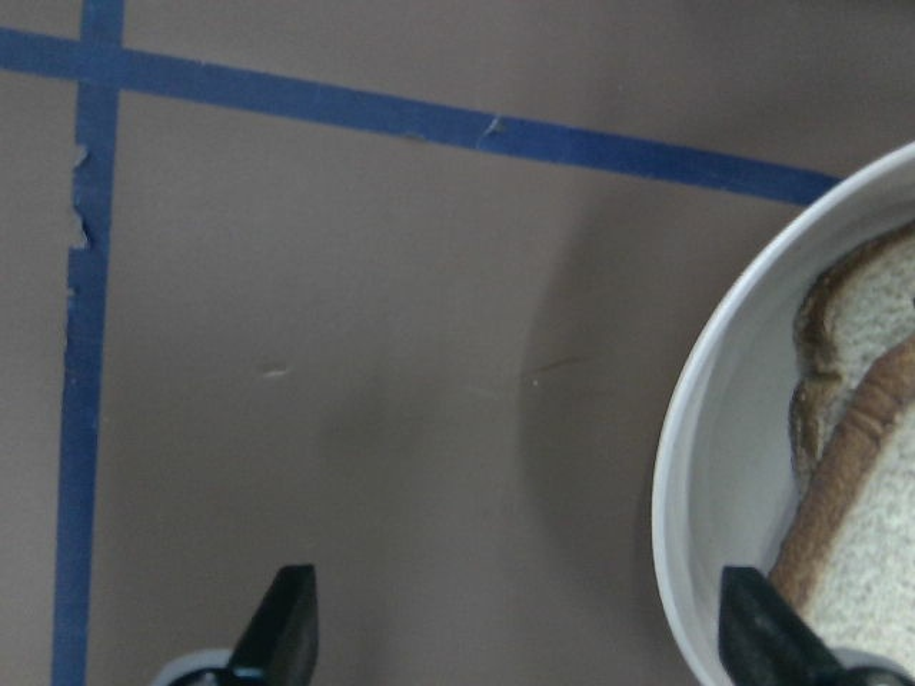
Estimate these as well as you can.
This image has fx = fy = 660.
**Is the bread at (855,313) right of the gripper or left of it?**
right

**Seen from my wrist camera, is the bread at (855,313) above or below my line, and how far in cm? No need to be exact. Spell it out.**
six centimetres up

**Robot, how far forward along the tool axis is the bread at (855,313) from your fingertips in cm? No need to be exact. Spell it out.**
three centimetres

